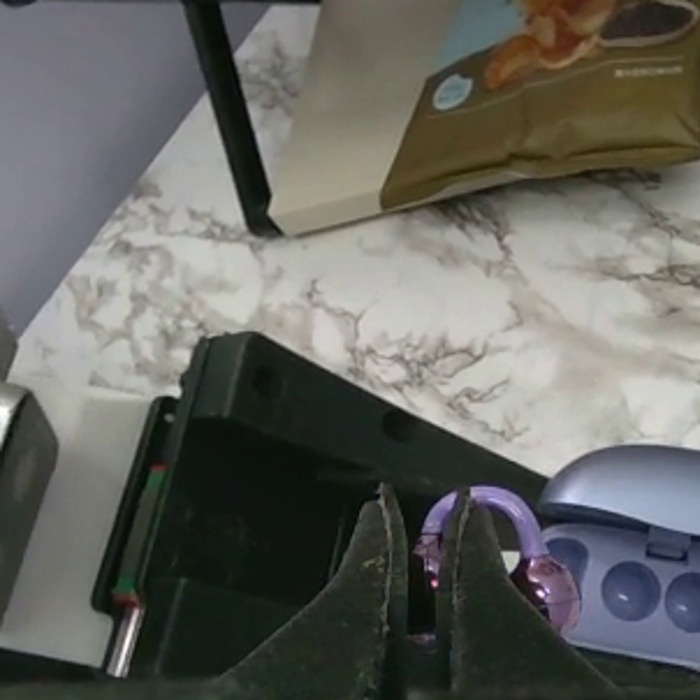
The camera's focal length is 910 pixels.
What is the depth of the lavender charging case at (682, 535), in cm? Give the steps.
Actual size ≈ 4.7 cm
Endpoints: (659, 659), (699, 452)
Size in pixels = √((699 − 659)² + (659 − 452)²) = 211 px
Distance = focal length × actual size ÷ size in pixels = 910 × 4.7 ÷ 211 = 20.3 cm
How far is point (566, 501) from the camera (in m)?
0.19
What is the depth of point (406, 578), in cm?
11.3
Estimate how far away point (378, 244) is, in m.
0.57
